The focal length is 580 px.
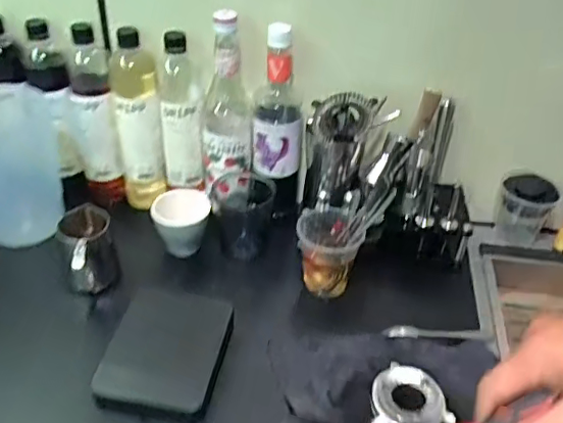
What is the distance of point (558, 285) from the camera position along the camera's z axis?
0.88 meters

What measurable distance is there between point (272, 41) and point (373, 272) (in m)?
0.34

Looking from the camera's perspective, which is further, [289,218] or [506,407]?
[289,218]

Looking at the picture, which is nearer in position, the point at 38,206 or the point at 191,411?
the point at 191,411

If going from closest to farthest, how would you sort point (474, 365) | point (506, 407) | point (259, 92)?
point (506, 407) < point (474, 365) < point (259, 92)

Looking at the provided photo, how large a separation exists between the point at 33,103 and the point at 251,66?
0.31m

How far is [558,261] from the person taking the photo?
85.3cm

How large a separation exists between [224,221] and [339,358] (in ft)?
0.76

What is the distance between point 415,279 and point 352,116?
26.1 cm

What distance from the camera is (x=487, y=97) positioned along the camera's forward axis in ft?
2.88

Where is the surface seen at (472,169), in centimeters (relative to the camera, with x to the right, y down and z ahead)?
(36.4, -8.1, 110.1)

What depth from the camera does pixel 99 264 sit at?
780mm

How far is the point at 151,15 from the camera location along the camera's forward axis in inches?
30.51

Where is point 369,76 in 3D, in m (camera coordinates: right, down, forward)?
(0.127, -0.194, 0.831)

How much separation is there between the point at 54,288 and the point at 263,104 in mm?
379

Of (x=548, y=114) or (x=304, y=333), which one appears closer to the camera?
(x=304, y=333)

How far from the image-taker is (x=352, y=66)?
31.87 inches

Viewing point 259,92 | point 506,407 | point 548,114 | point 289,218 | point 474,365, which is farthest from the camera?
point 548,114

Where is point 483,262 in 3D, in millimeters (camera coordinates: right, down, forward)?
(310, 77, 886)

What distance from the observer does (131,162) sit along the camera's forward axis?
0.86 m

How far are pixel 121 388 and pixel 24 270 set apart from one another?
263 millimetres

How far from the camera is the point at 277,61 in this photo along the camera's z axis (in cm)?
73.4

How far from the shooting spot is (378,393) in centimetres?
59.4
